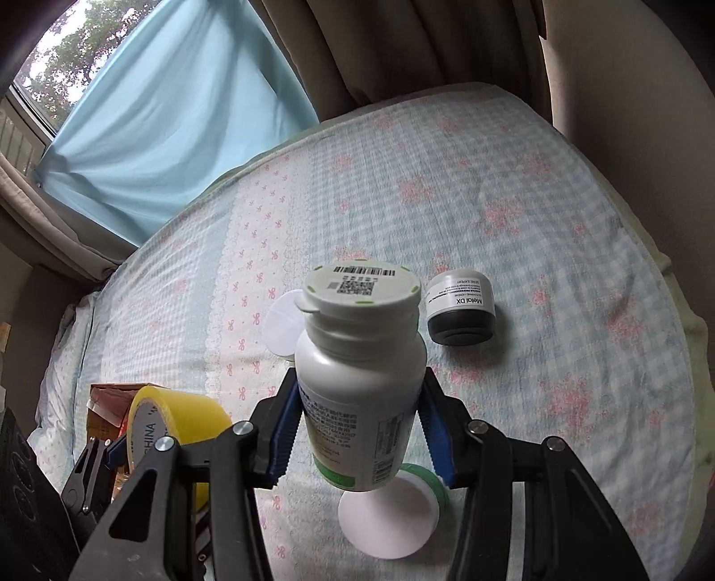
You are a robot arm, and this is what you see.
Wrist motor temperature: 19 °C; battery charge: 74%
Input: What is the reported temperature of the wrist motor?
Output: 19 °C
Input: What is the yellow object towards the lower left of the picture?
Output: A roll of tape
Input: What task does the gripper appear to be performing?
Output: Gripping a white bottle
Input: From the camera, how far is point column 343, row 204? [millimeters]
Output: 343
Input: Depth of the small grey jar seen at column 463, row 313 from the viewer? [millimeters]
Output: 179
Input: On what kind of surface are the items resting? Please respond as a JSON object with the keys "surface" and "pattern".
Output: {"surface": "fabric cover", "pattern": "checks and flowers"}
